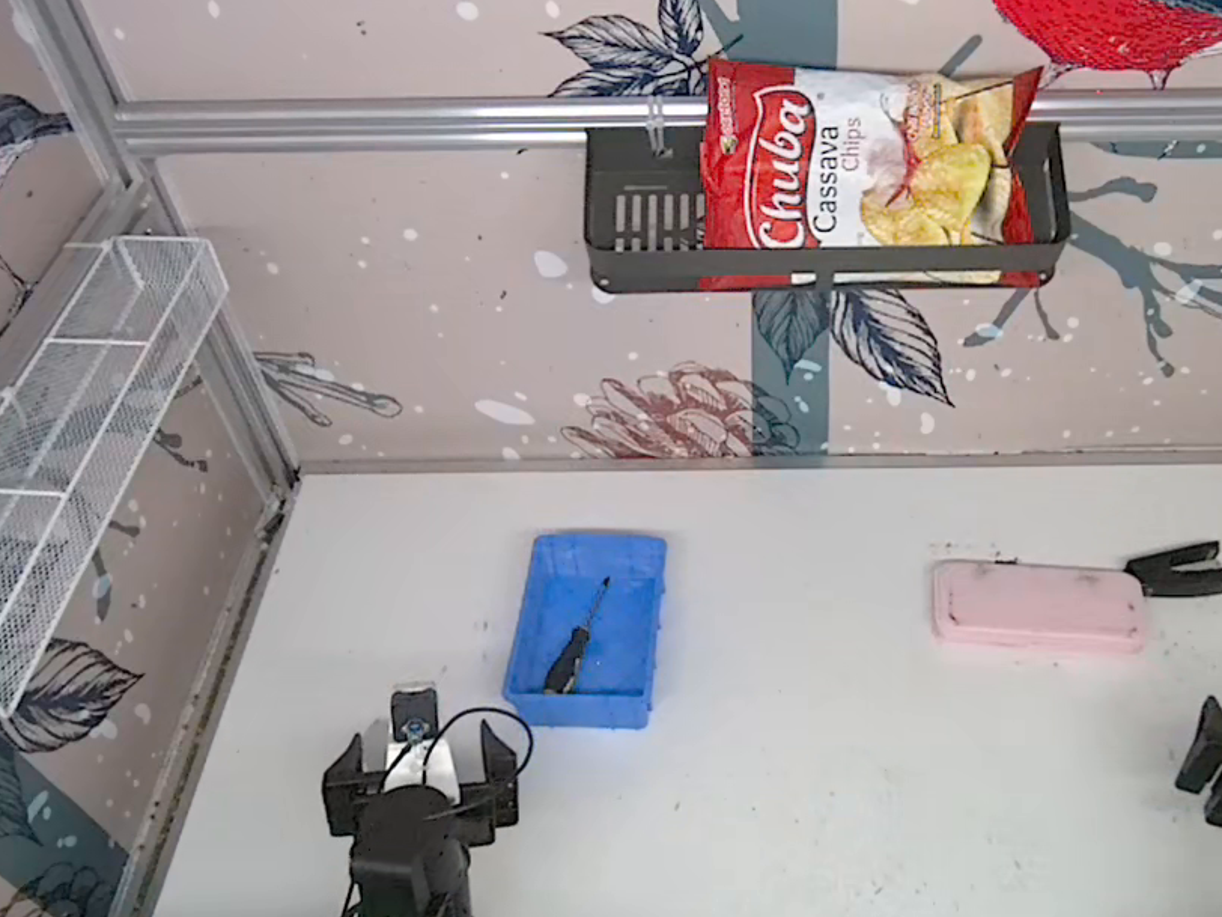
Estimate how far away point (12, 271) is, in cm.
85.6
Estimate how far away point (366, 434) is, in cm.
124.7
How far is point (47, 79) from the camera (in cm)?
88.7
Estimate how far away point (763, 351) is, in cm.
117.3
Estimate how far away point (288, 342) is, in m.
1.152
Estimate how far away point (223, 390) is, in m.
1.155
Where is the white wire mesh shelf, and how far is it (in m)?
(41, 450), 0.814 m
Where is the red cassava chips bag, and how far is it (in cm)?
(802, 154), 88.6 cm
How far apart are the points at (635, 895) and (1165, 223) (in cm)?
79.3
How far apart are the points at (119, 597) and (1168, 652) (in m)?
0.979
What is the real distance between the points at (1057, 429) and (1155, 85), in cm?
39.8
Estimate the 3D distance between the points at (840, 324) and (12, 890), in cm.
88.7
